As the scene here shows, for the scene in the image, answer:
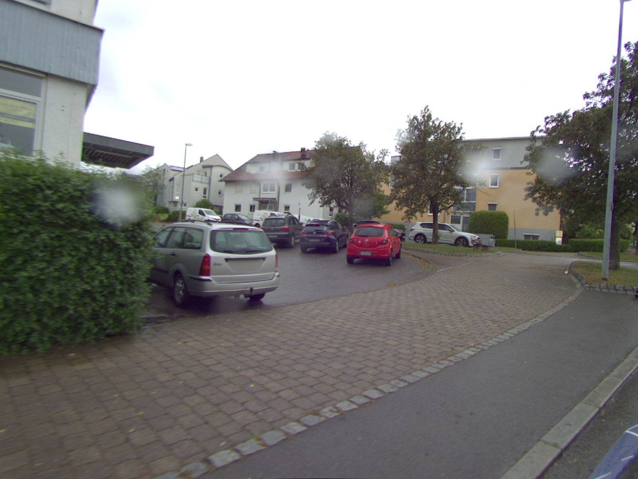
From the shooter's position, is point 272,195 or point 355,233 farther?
point 272,195

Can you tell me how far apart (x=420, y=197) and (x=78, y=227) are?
68.9ft

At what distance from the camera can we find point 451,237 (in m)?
26.2

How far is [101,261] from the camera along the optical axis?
15.9ft

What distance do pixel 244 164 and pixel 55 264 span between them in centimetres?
5858

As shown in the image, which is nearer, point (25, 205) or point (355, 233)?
point (25, 205)

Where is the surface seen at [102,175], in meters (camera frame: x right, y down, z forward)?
(-2.81, -0.80, 5.14)

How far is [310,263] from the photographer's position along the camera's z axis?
1467cm

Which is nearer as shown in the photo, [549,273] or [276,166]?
[549,273]

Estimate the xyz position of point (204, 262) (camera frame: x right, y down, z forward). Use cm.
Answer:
(-185, 35, 640)

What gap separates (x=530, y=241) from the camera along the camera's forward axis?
108 feet

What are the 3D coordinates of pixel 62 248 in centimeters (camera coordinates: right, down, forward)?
(-295, 10, 457)

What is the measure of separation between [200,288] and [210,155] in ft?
207

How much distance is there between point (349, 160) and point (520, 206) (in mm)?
20500

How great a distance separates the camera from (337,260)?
15.7 meters

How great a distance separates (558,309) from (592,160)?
879 cm

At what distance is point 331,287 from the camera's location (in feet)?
31.9

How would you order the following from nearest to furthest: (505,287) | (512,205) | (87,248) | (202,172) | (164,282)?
(87,248) → (164,282) → (505,287) → (512,205) → (202,172)

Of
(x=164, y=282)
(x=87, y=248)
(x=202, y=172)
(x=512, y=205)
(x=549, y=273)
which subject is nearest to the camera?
(x=87, y=248)

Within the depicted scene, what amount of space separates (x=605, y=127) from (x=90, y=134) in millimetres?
19915

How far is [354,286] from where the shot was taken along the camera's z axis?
990 cm

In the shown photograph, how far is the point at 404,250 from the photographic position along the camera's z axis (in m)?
19.3

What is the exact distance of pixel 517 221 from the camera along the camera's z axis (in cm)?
3740
